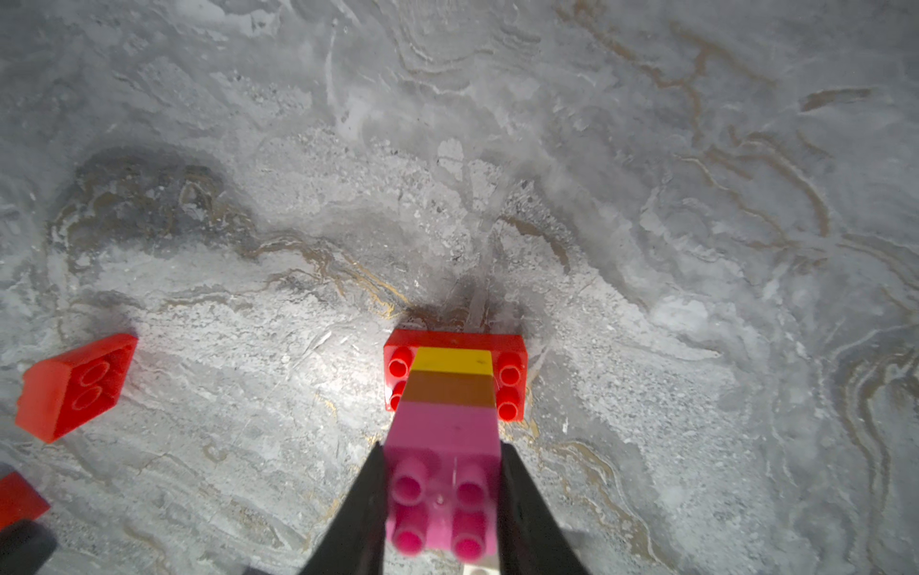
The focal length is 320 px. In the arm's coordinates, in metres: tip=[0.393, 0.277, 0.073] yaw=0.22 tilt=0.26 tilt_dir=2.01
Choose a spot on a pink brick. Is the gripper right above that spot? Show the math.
Pink brick: pixel (442, 428)
Going straight down, the gripper lands at: (447, 464)
Error right in the image ~ -0.002 m
Error up in the image ~ 0.012 m
Image right, in the arm's axes = (cos(yaw), sin(yaw)) = (cos(0.22), sin(0.22)) = (0.976, 0.218)
Image up, in the arm's axes = (-sin(yaw), cos(yaw)) = (-0.218, 0.976)
Move = error right * image right + error up * image up = -0.002 * (0.976, 0.218) + 0.012 * (-0.218, 0.976) = (-0.005, 0.011) m
Goal = tip + move = (0.393, 0.277) + (-0.005, 0.011) = (0.388, 0.288) m
Distance to move = sqrt((-0.005)**2 + 0.011**2) = 0.012 m
Lined up (within 0.02 m)? 0.012 < 0.02, so yes
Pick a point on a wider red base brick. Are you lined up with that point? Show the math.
Wider red base brick: pixel (452, 340)
Going straight down, the gripper lands at: (447, 464)
Error right in the image ~ -0.001 m
Error up in the image ~ 0.015 m
Image right, in the arm's axes = (cos(yaw), sin(yaw)) = (cos(0.22), sin(0.22)) = (0.976, 0.218)
Image up, in the arm's axes = (-sin(yaw), cos(yaw)) = (-0.218, 0.976)
Move = error right * image right + error up * image up = -0.001 * (0.976, 0.218) + 0.015 * (-0.218, 0.976) = (-0.004, 0.014) m
Goal = tip + move = (0.393, 0.277) + (-0.004, 0.014) = (0.389, 0.291) m
Distance to move = sqrt((-0.004)**2 + 0.014**2) = 0.015 m
Lined up (within 0.02 m)? 0.015 < 0.02, so yes
